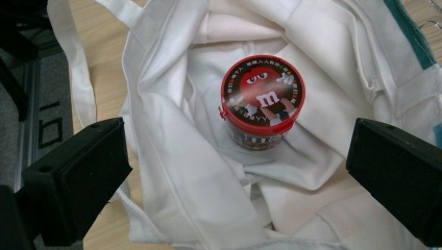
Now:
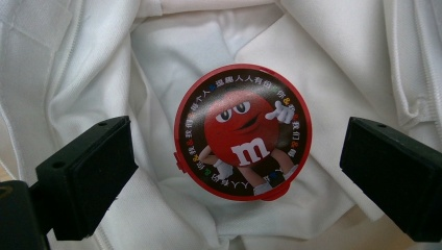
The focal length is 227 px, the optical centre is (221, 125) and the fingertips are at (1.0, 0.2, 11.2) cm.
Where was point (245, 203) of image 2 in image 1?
[263, 156]
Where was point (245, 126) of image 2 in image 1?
[264, 85]
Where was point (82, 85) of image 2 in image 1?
[158, 75]
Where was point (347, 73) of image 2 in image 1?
[332, 76]
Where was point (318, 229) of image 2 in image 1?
[319, 182]
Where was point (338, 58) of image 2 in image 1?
[325, 66]
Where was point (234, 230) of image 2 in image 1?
[255, 170]
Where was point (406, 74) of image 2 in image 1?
[365, 67]
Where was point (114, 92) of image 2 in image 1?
[175, 81]
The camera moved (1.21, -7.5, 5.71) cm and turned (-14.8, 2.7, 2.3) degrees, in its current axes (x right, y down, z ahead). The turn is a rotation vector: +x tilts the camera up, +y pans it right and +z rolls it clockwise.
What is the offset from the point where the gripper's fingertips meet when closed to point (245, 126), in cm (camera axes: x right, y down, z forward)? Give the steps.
Match in image 1: (264, 85)
Lens distortion: small
With the camera's turn undone = (264, 85) rotated by (14.8, -2.7, -2.3) degrees = (253, 19)
Shift in y = 19 - 126 = -107 px
Pixels from centre = 19 - 125 = -106 px
Depth = (focal length * move down - pixels from centre * move ahead) / shift = (227 * (-7.5) - (-106) * 5.71) / (-107) = (-1702.5 - (-605.26)) / (-107) = -1097.24 / (-107) = 10.3 cm
Right of the camera = (x - centre x) * depth / focal length = (245 - 221) * 10.3 / 227 = 1.1 cm
Down from the camera = (y - centre y) * depth / focal length = (126 - 125) * 10.3 / 227 = 0.0 cm
From the fingertips = (right, down, depth) - fingertips = (1.1, 0.0, 10.3) - (1.0, 0.2, 11.2) = (0.1, -0.2, -0.9) cm
Between the fingers? yes
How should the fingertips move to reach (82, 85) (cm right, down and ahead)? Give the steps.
Match in image 1: (158, 75)
Lens distortion: small
With the camera's turn undone = (158, 75) rotated by (14.8, -2.7, -2.3) degrees = (136, 10)
Shift in y = 10 - 85 = -75 px
Pixels from centre = 10 - 125 = -115 px
Depth = (focal length * move down - pixels from centre * move ahead) / shift = (227 * (-7.5) - (-115) * 5.71) / (-75) = (-1702.5 - (-656.65)) / (-75) = -1045.85 / (-75) = 13.9 cm
Right of the camera = (x - centre x) * depth / focal length = (82 - 221) * 13.9 / 227 = -8.5 cm
Down from the camera = (y - centre y) * depth / focal length = (85 - 125) * 13.9 / 227 = -2.4 cm
From the fingertips = (right, down, depth) - fingertips = (-8.5, -2.4, 13.9) - (1.0, 0.2, 11.2) = (-9.5, -2.6, 2.7) cm
Between the fingers? no
